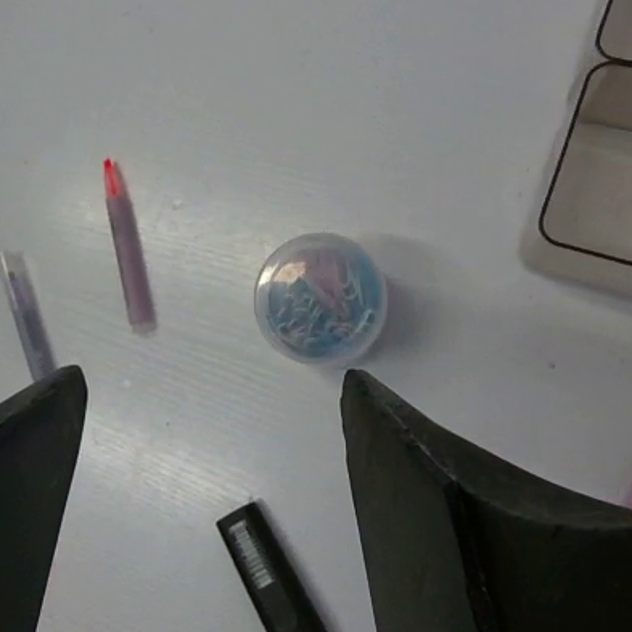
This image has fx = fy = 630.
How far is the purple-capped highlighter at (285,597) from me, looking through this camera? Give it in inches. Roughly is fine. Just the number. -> 12
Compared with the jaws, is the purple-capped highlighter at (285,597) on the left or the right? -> right
